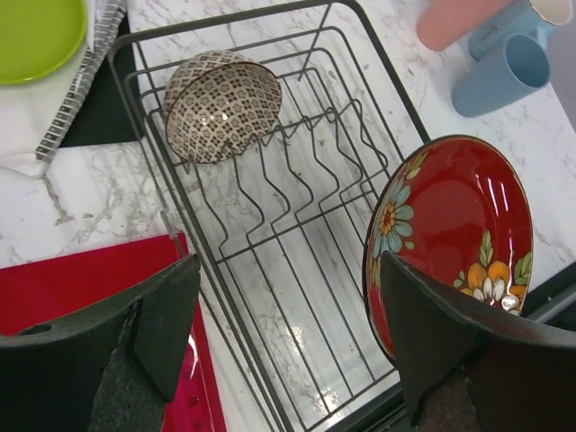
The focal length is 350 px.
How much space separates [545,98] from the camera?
1.938 ft

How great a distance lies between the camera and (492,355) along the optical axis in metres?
0.064

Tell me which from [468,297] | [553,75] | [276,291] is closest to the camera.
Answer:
[468,297]

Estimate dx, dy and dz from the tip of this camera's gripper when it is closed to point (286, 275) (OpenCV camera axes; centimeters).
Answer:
(-0.6, 4.7, 24.7)

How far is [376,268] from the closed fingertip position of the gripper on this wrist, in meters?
0.066

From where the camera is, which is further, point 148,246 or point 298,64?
point 298,64

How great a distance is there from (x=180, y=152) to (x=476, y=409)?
31.5 cm

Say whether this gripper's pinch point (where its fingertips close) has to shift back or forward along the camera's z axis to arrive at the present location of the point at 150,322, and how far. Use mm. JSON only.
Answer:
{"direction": "back", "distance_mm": 52}

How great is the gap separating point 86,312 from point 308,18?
0.491 metres

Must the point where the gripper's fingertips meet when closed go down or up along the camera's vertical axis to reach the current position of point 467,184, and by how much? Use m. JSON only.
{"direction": "up", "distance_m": 0.041}

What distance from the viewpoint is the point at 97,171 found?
1.175 ft

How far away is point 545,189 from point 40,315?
68.2 cm

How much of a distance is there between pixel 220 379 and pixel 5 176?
0.937ft

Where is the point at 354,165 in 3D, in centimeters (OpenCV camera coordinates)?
(7.8, -6.7, 45.1)

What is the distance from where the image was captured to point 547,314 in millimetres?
495

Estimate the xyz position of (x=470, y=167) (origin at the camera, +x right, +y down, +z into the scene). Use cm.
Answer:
(11.5, -3.2, 22.8)

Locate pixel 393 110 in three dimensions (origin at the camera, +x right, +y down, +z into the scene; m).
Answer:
(0.139, -0.148, 0.488)

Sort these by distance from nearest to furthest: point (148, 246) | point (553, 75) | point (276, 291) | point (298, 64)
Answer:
point (148, 246) → point (276, 291) → point (298, 64) → point (553, 75)

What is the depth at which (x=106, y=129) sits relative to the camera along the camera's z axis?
0.368m

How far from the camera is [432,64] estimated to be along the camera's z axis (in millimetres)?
527

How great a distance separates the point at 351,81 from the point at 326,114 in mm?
70

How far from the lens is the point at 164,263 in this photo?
1.166 ft

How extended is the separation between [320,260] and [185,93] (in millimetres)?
231

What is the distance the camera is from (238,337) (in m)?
0.368

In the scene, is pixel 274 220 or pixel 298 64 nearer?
pixel 274 220

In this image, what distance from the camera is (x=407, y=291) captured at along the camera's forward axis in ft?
0.369

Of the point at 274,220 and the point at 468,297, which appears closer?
the point at 468,297
